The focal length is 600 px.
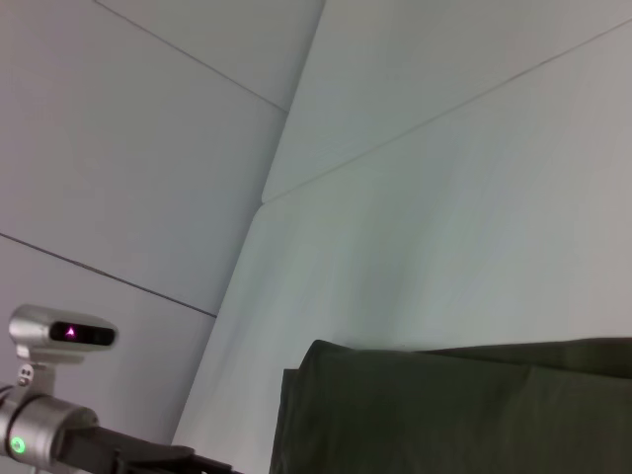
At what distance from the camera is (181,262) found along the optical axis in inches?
39.19

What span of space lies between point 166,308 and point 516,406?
0.705 m

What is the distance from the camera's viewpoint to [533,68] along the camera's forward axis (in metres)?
0.513

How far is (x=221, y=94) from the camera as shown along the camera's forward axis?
3.511ft

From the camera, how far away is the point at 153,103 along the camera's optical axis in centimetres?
100.8

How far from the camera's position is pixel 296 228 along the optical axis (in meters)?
0.839

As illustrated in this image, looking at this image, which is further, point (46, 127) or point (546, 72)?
point (46, 127)

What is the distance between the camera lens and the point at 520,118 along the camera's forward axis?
49.7 cm

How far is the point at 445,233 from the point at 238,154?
2.048 feet

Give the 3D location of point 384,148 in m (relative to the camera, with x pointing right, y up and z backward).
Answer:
(0.073, 0.106, -0.695)

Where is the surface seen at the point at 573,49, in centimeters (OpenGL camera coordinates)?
(19.8, 15.0, -47.7)

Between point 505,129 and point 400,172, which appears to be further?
point 400,172

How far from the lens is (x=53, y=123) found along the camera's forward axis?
92.7 cm

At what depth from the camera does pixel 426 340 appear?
481mm

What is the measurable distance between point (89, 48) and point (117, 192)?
0.234m

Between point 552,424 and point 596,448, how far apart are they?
34 mm

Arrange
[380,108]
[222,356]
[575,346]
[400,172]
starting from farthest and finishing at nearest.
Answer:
[222,356]
[380,108]
[400,172]
[575,346]

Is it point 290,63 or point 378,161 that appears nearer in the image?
point 378,161

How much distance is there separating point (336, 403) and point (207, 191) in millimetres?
582

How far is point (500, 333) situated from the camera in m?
0.415

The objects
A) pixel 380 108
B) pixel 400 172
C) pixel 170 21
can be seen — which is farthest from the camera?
pixel 170 21

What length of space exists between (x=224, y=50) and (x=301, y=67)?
0.505ft

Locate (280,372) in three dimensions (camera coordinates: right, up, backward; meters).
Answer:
(-0.048, -0.154, -0.694)
